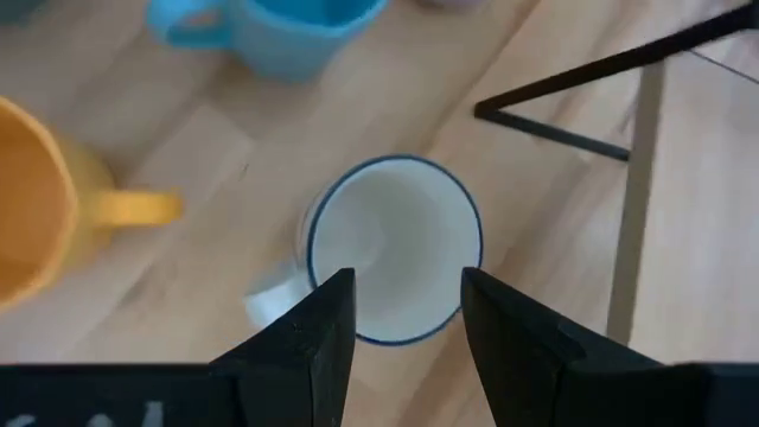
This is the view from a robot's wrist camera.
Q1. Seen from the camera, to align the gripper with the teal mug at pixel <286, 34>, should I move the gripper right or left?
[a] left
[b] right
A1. [a] left

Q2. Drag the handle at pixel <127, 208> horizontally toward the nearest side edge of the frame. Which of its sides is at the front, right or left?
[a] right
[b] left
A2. [b] left

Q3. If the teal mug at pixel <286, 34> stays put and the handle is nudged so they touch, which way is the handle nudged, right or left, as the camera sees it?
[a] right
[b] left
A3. [a] right

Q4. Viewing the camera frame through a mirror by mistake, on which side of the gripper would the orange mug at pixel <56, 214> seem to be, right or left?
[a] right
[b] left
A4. [a] right

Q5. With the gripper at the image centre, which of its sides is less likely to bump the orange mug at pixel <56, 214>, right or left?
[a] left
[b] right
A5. [b] right

